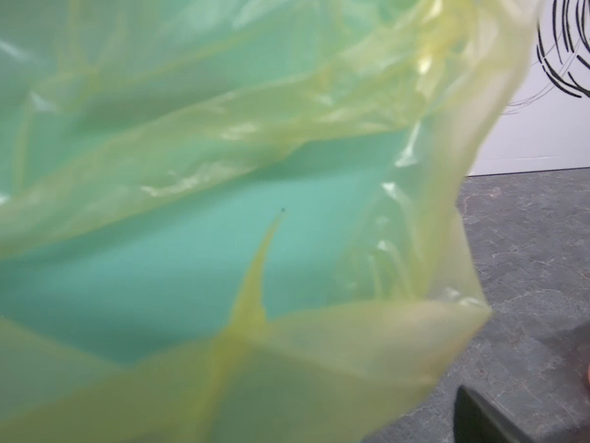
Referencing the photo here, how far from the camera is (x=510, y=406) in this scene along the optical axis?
224 millimetres

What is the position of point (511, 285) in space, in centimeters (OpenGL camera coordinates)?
(21.4, -5.8, -31.7)

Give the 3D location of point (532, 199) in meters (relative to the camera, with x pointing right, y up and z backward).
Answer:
(0.335, 0.029, -0.451)

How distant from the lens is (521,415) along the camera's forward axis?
0.718 feet

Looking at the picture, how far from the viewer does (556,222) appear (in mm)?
402

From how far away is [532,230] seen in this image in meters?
0.391

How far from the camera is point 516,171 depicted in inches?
22.33

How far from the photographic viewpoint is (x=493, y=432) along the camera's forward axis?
0.075 meters

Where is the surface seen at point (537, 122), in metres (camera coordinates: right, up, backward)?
(0.405, 0.154, -0.533)

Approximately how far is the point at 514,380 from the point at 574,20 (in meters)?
0.511

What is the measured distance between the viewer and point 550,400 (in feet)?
0.742

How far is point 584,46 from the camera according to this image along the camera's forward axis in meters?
0.483

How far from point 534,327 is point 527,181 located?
0.300m

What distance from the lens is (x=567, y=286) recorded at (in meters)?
0.313
